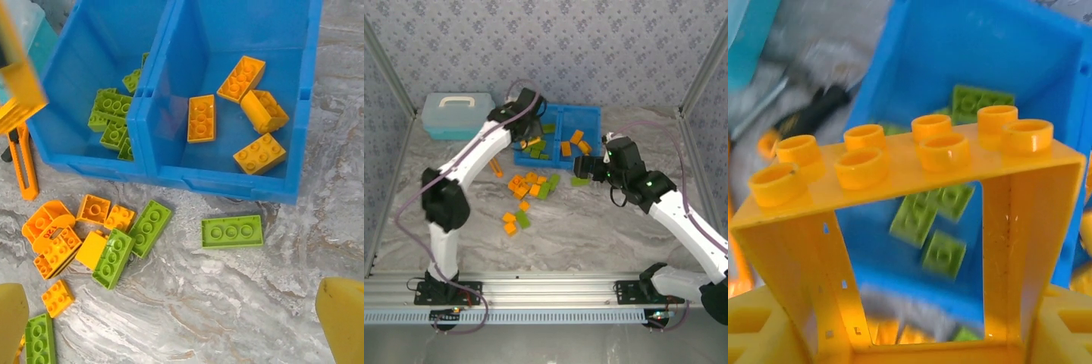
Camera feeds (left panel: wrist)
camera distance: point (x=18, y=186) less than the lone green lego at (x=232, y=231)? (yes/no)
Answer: No.
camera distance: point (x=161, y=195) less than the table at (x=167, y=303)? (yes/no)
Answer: No.
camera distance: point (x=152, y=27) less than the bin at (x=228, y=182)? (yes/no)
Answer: No.
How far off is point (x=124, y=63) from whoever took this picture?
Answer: Around 47.3 cm.
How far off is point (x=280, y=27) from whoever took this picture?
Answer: Around 37.2 cm.
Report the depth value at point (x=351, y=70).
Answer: Around 36.6 cm.
